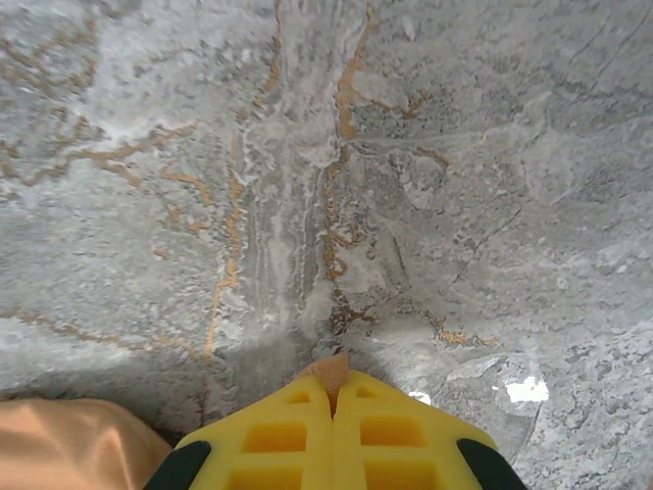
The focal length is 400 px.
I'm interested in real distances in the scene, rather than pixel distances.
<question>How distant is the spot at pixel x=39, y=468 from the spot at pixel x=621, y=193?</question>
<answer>The spot at pixel x=39, y=468 lies at a distance from the spot at pixel x=621, y=193 of about 17.7 cm.</answer>
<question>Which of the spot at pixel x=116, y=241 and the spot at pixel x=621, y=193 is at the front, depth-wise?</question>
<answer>Between the spot at pixel x=116, y=241 and the spot at pixel x=621, y=193, the one closer to the camera is the spot at pixel x=621, y=193.</answer>
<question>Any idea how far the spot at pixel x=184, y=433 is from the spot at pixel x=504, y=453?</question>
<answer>The actual distance between the spot at pixel x=184, y=433 and the spot at pixel x=504, y=453 is close to 9.7 cm.</answer>
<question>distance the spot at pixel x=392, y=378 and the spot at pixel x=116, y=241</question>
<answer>The spot at pixel x=392, y=378 and the spot at pixel x=116, y=241 sit about 8.6 cm from each other.</answer>
